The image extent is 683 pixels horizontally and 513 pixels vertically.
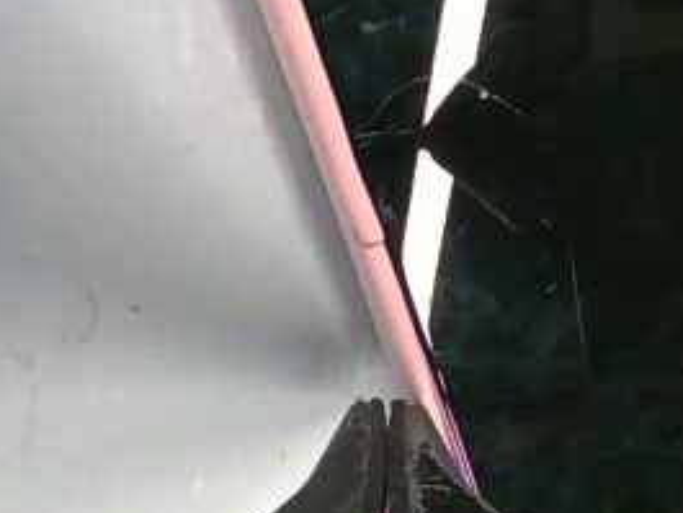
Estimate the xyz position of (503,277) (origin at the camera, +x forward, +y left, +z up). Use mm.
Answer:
(139, -22, -3)

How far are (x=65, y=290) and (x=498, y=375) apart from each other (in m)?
0.061

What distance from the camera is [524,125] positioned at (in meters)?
0.131

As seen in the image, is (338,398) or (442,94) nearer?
(442,94)

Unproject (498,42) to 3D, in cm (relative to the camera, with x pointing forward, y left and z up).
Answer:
(12.6, -2.0, 2.7)

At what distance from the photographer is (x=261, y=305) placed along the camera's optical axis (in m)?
0.142

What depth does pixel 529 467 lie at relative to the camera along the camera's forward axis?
0.152 m

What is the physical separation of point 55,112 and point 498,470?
80 mm

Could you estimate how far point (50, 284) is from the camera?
0.427ft

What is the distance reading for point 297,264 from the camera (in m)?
0.142

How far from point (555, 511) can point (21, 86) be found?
10.0 centimetres

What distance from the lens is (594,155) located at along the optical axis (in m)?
0.136

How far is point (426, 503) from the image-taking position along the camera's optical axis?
10.1cm

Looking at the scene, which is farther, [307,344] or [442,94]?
[307,344]

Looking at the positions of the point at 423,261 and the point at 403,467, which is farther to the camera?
the point at 423,261

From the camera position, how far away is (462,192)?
5.22 inches

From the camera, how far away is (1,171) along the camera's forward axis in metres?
0.123

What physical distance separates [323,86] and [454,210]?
0.024 metres

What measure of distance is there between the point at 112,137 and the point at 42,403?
0.120 ft

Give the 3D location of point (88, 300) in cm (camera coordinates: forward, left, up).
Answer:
(13.2, 3.3, -0.6)

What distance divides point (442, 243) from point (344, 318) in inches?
0.86
